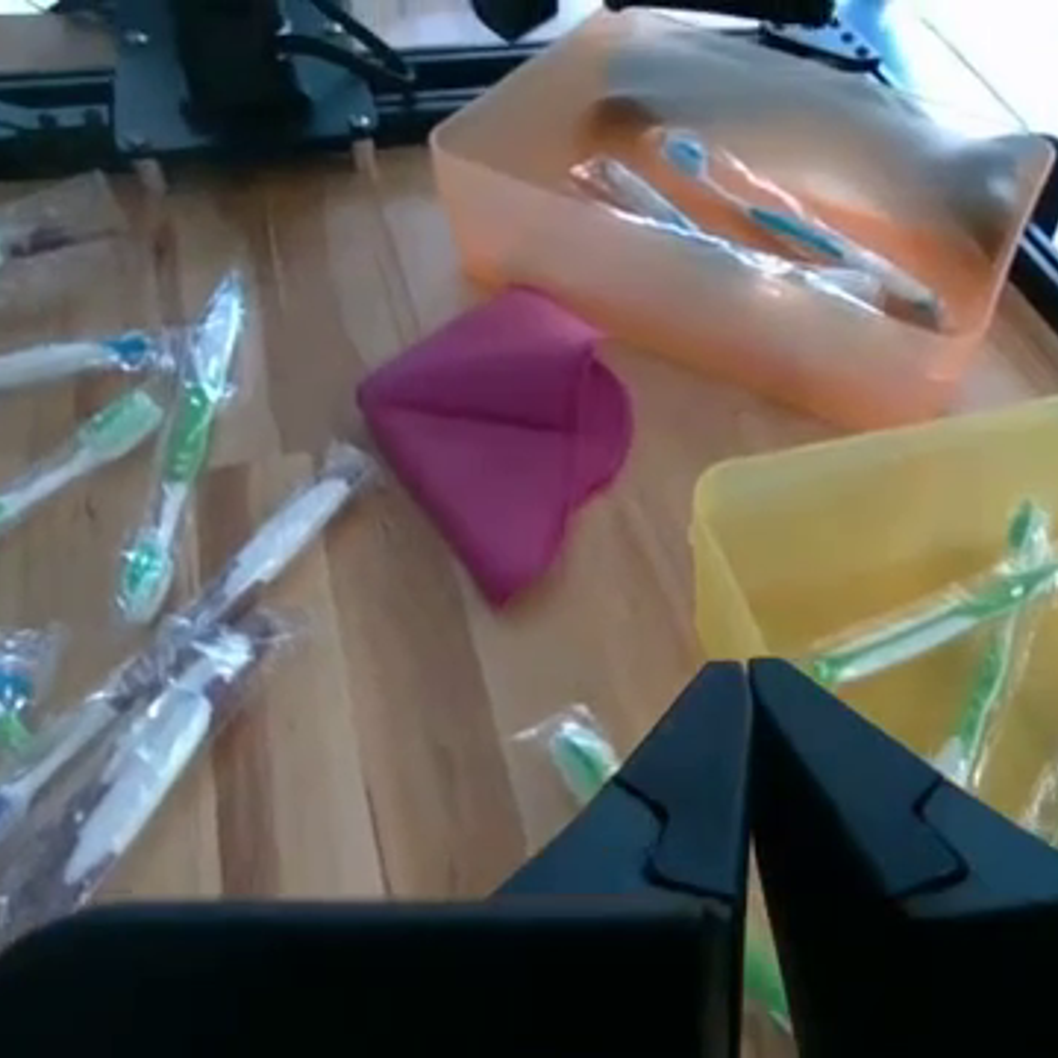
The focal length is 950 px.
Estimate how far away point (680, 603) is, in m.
0.353
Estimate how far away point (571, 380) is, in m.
0.383
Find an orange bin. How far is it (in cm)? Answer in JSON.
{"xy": [921, 189], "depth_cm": 51.7}
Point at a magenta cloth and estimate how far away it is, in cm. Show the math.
Location: (495, 407)
Opposite edges: (419, 502), (604, 366)
Apparent size = √((604 - 419)² + (502 - 366)²) = 230 px
Actual size ≈ 9.5 cm
Distance from the camera = focal length × actual size / apparent size = 950 × 9.5 / 230 = 39.2 cm
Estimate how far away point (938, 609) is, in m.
0.343
